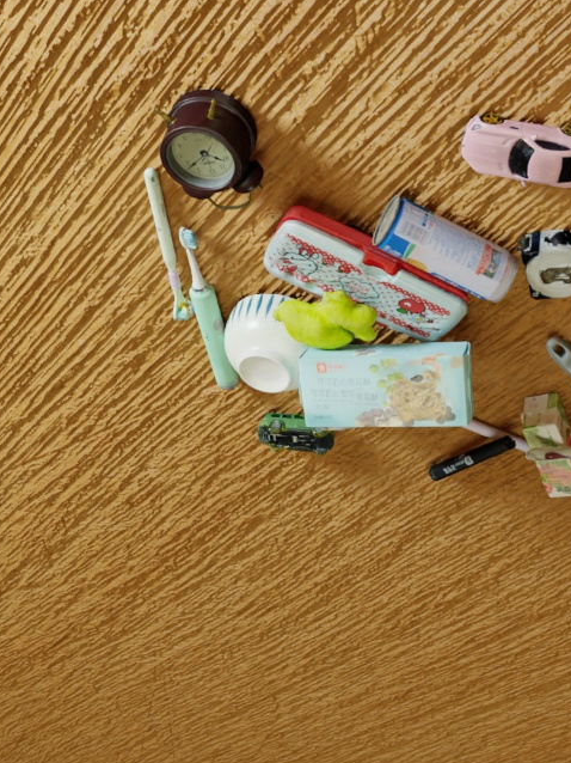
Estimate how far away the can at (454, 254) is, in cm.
104.6
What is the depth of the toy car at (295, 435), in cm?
129.2
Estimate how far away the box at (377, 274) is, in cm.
107.5
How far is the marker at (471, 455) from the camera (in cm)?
128.0
